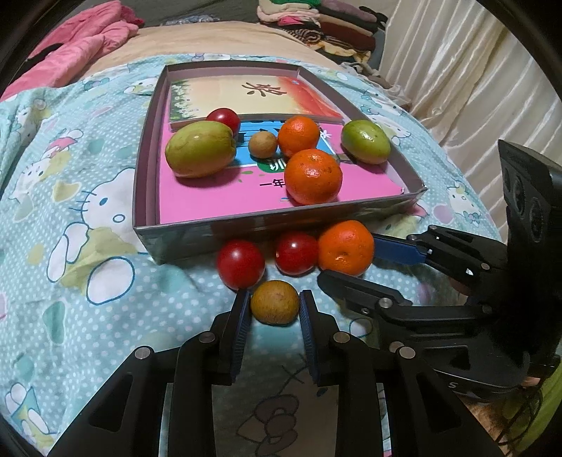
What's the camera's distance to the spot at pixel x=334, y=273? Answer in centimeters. 12.8
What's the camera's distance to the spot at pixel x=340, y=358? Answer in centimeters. 6.9
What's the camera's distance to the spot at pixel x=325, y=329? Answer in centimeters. 8.6
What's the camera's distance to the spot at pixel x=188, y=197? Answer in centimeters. 13.7
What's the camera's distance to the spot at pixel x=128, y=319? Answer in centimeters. 8.9
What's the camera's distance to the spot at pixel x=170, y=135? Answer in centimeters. 16.6
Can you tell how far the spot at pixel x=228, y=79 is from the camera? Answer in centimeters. 23.7
